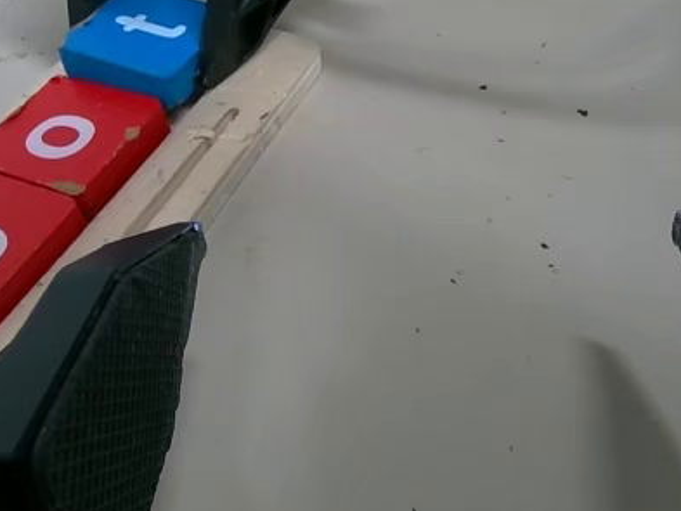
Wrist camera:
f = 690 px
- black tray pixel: Not in this picture
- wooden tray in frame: Yes
